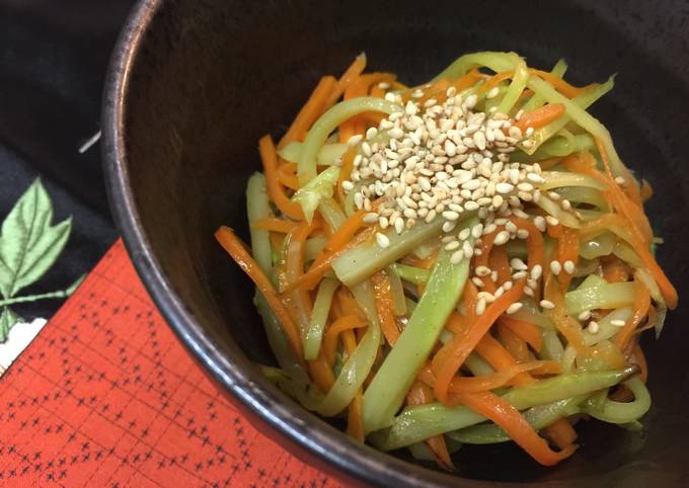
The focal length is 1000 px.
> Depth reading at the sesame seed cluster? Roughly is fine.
Its depth is about 215 mm.
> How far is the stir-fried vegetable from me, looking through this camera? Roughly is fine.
210 mm or so.
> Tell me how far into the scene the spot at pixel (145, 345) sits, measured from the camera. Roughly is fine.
It's about 243 mm away.
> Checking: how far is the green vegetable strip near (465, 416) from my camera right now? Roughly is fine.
It's roughly 209 mm from the lens.
